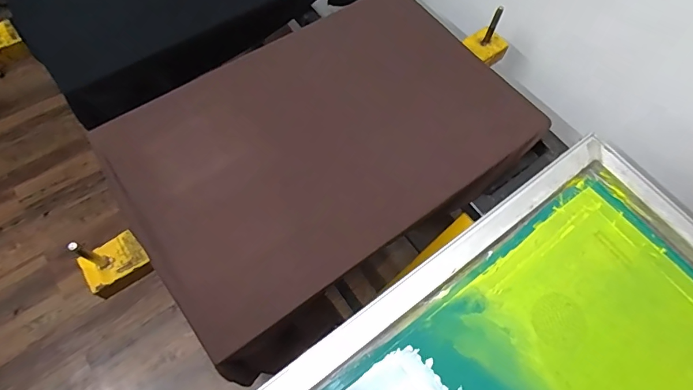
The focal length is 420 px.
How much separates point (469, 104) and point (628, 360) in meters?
0.414

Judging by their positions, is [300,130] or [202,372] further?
[202,372]

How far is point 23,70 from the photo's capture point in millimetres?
1707

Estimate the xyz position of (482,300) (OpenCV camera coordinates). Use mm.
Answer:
(178, 138, 546)

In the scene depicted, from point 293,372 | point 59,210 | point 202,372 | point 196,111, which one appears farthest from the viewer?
point 59,210

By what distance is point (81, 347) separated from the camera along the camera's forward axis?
1271mm

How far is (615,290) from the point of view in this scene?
556 millimetres

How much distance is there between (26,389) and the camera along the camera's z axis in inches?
48.59

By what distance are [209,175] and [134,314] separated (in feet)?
3.136

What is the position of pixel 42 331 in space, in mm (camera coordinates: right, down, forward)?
(-948, 427, 1323)

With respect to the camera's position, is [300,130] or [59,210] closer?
[300,130]

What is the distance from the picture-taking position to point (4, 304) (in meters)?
1.322

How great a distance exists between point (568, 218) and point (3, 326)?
1.592 metres

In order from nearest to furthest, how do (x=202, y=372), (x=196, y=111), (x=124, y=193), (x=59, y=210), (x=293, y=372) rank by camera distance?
(x=293, y=372) < (x=124, y=193) < (x=196, y=111) < (x=202, y=372) < (x=59, y=210)

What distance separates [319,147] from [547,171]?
0.338 metres

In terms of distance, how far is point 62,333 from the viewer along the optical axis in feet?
4.281

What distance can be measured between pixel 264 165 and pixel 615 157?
0.528 meters

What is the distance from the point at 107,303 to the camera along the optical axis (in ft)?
4.359

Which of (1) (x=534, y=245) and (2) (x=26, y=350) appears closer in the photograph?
(1) (x=534, y=245)

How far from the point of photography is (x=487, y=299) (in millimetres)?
546

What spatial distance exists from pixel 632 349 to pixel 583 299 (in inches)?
3.04

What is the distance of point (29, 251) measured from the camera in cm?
139.0

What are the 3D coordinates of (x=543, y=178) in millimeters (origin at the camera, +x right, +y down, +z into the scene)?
(286, -24, 597)
